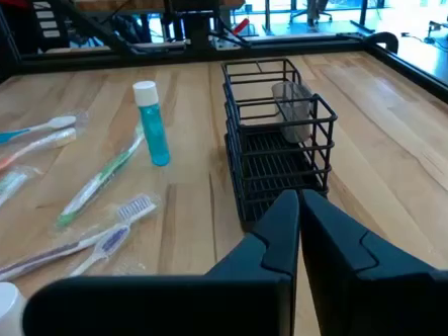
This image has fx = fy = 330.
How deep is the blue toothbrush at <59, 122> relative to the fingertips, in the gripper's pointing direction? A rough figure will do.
Around 32 centimetres
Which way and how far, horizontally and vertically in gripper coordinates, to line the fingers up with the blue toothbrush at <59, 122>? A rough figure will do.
29 centimetres to the left, 6 centimetres down
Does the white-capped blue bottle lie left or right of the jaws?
Left
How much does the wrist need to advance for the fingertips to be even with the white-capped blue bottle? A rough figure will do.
Around 23 centimetres
